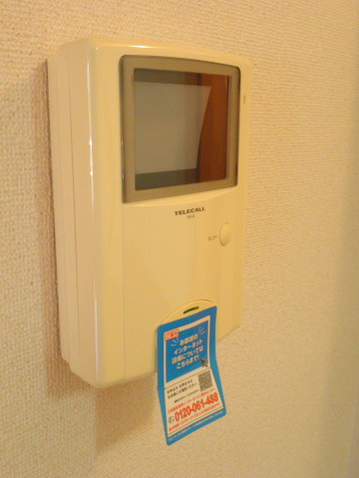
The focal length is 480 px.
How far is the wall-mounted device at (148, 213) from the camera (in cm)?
34.4
